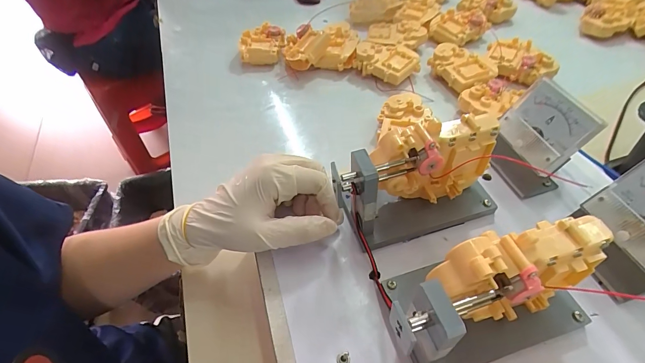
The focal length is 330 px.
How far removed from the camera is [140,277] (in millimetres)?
313

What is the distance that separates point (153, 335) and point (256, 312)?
0.24m

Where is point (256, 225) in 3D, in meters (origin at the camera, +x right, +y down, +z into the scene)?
(-0.050, 0.033, 0.252)

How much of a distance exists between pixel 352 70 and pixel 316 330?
42.4cm

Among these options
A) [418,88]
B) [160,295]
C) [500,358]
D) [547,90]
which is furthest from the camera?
[160,295]

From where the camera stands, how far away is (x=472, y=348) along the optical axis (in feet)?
0.70

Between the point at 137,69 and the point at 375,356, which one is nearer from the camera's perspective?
the point at 375,356

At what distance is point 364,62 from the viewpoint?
520mm

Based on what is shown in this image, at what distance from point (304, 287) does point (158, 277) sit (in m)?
0.15

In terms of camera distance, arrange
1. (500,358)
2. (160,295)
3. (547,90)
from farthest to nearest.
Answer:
(160,295) > (547,90) > (500,358)

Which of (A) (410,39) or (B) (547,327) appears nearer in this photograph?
(B) (547,327)

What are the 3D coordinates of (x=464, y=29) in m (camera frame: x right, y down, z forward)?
(0.242, -0.257, 0.568)

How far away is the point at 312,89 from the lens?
0.53m

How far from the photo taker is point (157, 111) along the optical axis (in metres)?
1.22

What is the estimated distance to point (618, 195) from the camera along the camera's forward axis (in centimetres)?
23.5

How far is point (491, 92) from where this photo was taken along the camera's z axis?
0.44 m

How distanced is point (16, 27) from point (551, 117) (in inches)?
49.02

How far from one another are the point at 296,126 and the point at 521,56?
0.36 metres

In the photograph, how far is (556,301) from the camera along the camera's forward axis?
0.23 metres

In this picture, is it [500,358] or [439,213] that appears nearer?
[500,358]

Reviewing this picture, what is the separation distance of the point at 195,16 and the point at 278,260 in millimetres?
703

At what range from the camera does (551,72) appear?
488 mm

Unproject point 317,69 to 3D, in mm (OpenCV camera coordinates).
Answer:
(-8, -187, 557)
